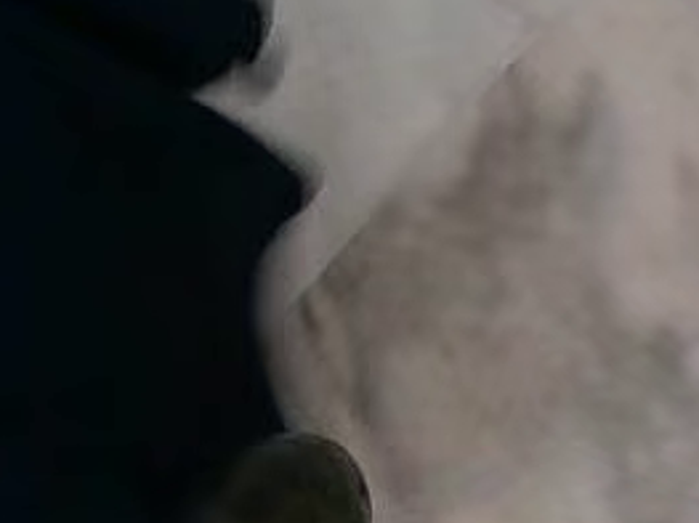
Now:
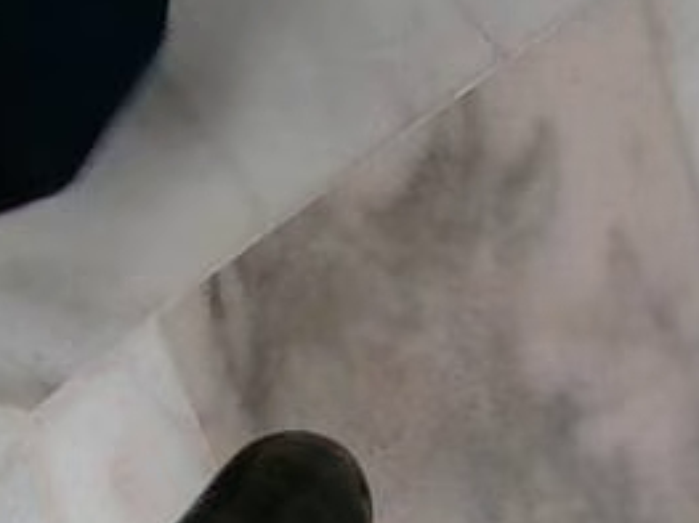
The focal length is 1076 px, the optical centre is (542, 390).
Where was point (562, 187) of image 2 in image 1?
[619, 130]
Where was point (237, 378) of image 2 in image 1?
[344, 388]
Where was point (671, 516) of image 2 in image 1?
out of view
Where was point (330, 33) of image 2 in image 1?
[367, 42]
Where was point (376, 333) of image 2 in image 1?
[467, 314]
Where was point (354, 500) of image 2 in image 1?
on the gripper
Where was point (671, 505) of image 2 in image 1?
out of view
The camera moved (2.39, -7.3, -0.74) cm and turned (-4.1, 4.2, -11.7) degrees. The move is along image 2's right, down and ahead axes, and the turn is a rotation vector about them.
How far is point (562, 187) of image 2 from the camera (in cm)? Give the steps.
Same point in image 1: (619, 130)
Lens distortion: small
Corrected for the turn = (619, 130) rotated by (4.1, -4.2, 11.7) degrees = (601, 62)
Shift in y = 62 - 187 = -125 px
Pixels from centre = 62 - 390 = -328 px
Depth = (focal length × move down - pixels from centre × move ahead) / shift = (1076 × (-7.3) - (-328) × (-0.74)) / (-125) = (-7854.8 - 242.72) / (-125) = -8097.52 / (-125) = 64.8 cm
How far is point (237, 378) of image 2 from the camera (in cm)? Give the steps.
Same point in image 1: (344, 388)
Lens distortion: small
Corrected for the turn = (344, 388) rotated by (4.1, -4.2, 11.7) degrees = (273, 262)
Shift in y = 262 - 378 = -116 px
Pixels from centre = 262 - 390 = -128 px
Depth = (focal length × move down - pixels from centre × move ahead) / shift = (1076 × (-7.3) - (-128) × (-0.74)) / (-116) = (-7854.8 - 94.72) / (-116) = -7949.52 / (-116) = 68.5 cm
